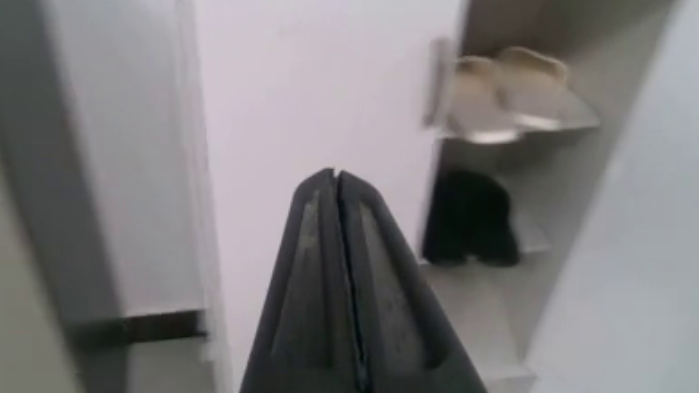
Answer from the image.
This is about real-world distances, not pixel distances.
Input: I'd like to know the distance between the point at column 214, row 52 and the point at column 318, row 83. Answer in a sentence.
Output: The distance is about 104mm.
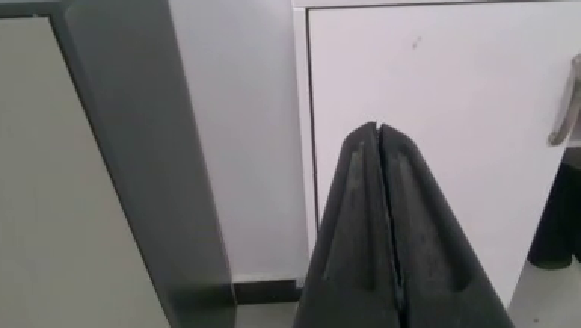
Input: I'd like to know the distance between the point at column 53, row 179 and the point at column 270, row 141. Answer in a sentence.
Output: The distance is about 379mm.
